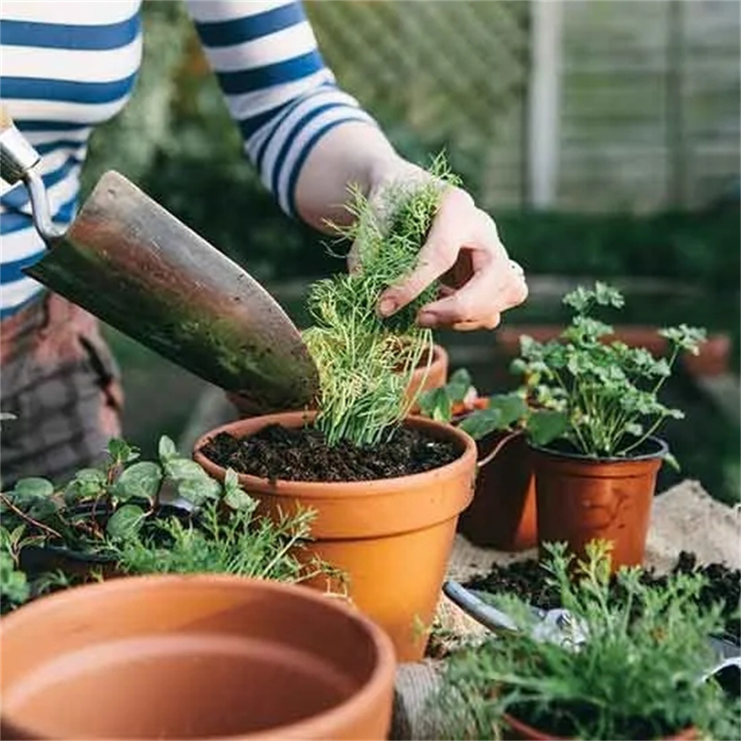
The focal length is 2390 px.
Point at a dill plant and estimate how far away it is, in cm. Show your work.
Pixel: (356, 324)
Opposite edges: (344, 439), (441, 155)
Span in pixels = √((441 - 344)² + (439 - 155)²) = 300 px
Actual span ≈ 18.8 cm
Depth = focal length · actual span / span in pixels = 2390 · 18.8 / 300 = 149.8 cm
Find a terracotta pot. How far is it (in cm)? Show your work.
Pixel: (375, 529)
Opposite edges: (233, 423), (444, 577)
Span in pixels = √((444 - 233)² + (577 - 423)²) = 261 px
Actual span ≈ 15.4 cm
Depth = focal length · actual span / span in pixels = 2390 · 15.4 / 261 = 141.0 cm
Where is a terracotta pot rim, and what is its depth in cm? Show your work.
Pixel: (340, 487)
Opposite edges: (193, 457), (473, 459)
Span in pixels = √((473 - 193)² + (459 - 457)²) = 280 px
Actual span ≈ 16.4 cm
Depth = focal length · actual span / span in pixels = 2390 · 16.4 / 280 = 140.0 cm
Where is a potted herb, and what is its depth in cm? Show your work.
Pixel: (367, 431)
Opposite edges: (359, 194), (401, 657)
Span in pixels = √((401 - 359)² + (657 - 194)²) = 465 px
Actual span ≈ 28.6 cm
Depth = focal length · actual span / span in pixels = 2390 · 28.6 / 465 = 147.0 cm
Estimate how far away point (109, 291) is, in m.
1.403
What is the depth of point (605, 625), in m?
1.240
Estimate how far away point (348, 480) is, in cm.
142.4
